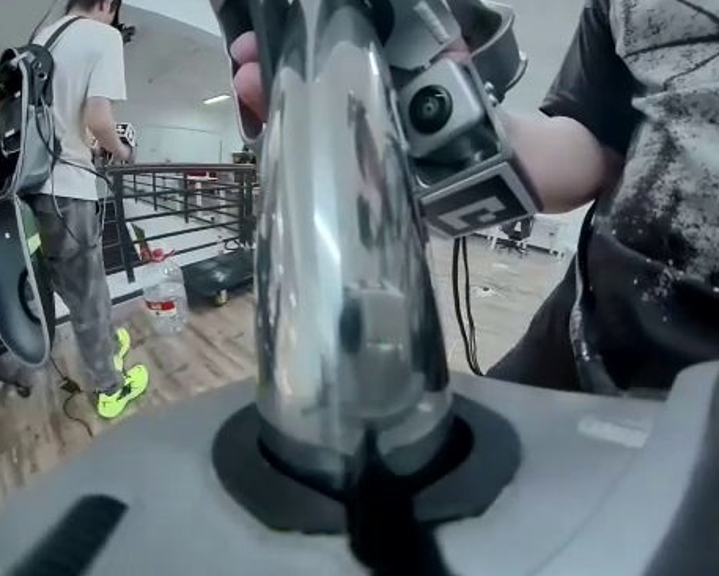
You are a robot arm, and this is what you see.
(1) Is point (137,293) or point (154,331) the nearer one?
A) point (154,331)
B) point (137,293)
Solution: A) point (154,331)
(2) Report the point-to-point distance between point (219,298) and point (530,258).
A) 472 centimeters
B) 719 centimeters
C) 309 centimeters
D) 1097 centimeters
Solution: A) 472 centimeters
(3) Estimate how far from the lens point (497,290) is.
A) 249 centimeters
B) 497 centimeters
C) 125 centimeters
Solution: A) 249 centimeters
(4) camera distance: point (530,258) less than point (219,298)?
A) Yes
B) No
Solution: B) No
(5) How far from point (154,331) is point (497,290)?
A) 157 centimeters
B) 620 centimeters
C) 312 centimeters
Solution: C) 312 centimeters
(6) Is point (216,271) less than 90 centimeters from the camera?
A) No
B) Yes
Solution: A) No
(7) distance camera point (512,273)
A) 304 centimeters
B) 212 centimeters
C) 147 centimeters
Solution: A) 304 centimeters
